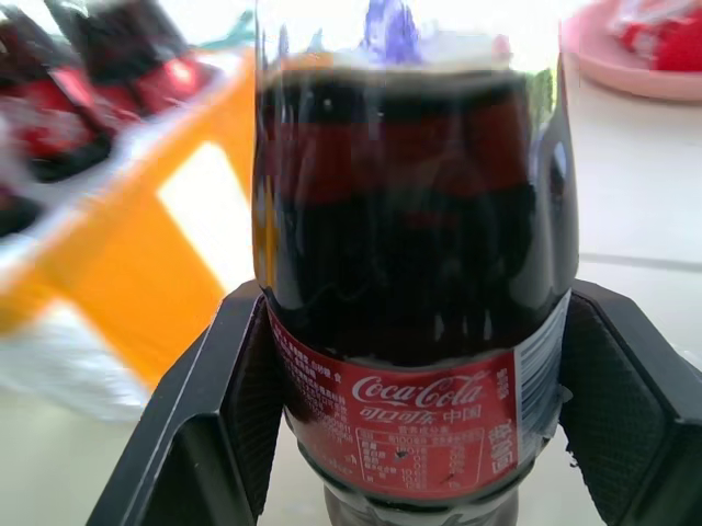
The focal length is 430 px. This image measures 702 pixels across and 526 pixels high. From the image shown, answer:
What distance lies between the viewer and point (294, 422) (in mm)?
72

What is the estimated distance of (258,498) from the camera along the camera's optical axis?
6.8cm

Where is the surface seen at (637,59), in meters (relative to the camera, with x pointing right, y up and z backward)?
(0.212, 0.149, -0.313)

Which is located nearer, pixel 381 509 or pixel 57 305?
pixel 381 509

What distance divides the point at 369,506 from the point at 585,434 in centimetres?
3.7

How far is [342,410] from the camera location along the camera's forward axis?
2.40 inches

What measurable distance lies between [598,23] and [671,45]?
99 millimetres

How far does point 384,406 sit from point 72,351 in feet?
0.389

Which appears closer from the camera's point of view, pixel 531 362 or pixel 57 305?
pixel 531 362

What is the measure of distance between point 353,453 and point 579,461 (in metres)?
0.040

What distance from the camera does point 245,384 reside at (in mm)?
62

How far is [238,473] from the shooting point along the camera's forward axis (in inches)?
2.41

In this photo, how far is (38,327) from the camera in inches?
4.79

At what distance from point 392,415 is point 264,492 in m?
0.029

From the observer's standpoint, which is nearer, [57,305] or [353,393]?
[353,393]

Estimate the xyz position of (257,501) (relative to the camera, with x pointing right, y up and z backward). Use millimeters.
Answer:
(-14, -38, -68)

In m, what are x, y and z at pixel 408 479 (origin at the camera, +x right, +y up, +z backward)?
(0.009, -0.032, -0.063)

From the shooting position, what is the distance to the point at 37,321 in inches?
4.76

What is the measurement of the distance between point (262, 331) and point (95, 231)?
0.091m

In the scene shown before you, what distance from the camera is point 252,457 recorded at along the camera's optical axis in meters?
0.065

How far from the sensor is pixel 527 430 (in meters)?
0.065
